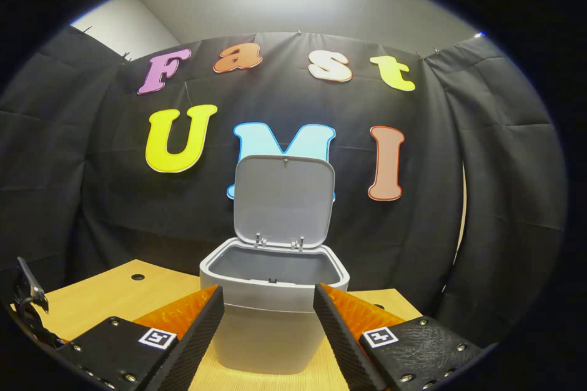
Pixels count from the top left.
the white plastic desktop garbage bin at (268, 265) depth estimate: 40.7 centimetres
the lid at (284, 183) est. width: 19.2 centimetres
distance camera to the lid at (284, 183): 37.1 centimetres
